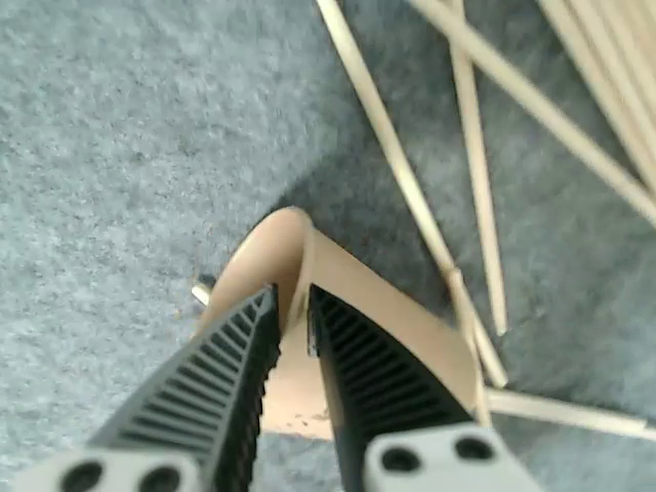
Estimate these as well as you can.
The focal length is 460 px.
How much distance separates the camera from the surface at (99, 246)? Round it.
roughly 0.18 meters
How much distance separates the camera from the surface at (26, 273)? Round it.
roughly 0.18 meters
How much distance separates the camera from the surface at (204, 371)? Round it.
roughly 0.10 meters
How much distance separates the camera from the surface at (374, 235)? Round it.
roughly 0.18 meters
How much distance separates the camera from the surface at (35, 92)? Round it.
roughly 0.15 meters
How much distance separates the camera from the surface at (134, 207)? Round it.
roughly 0.17 meters
